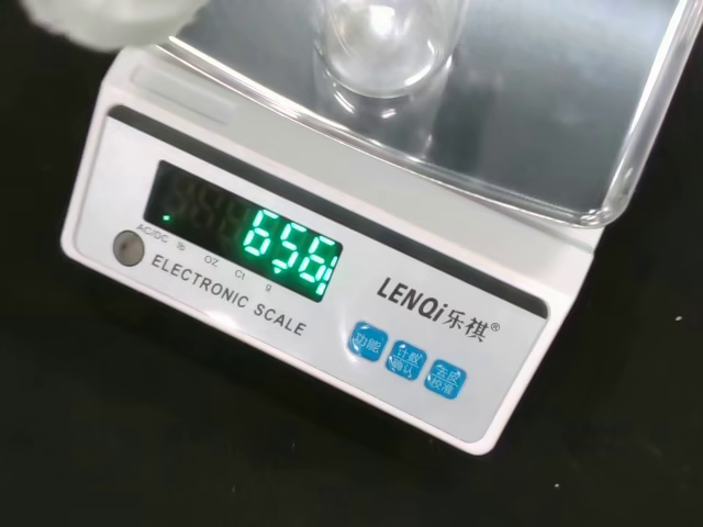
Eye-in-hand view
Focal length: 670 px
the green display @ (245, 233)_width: 1.0 inches
